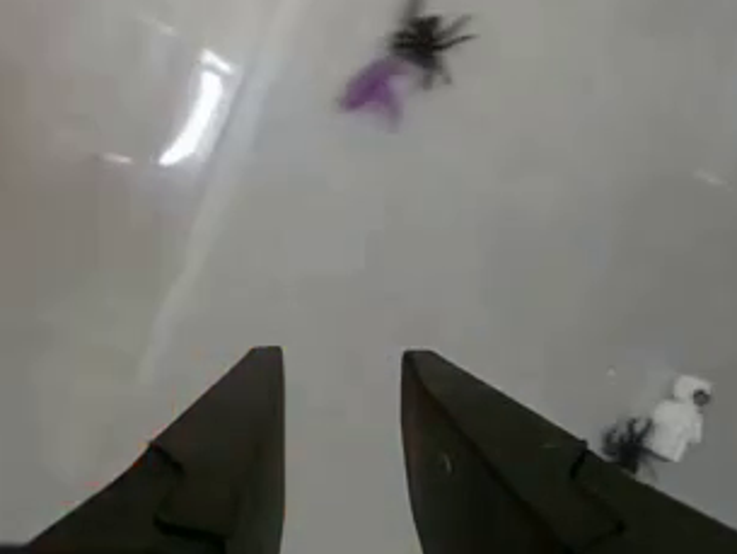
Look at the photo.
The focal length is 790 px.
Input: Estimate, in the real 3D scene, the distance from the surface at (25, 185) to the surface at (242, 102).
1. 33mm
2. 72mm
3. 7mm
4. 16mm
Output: 2
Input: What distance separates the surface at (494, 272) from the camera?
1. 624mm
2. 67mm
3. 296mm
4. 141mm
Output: 3
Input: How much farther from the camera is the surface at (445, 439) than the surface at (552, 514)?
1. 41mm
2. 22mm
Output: 2
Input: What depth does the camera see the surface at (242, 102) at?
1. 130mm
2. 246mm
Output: 2
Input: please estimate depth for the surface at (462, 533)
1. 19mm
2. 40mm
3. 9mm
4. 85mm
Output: 4
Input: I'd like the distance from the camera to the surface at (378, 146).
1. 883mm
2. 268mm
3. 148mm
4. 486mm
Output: 2
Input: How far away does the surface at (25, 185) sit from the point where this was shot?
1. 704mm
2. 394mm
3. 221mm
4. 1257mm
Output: 3
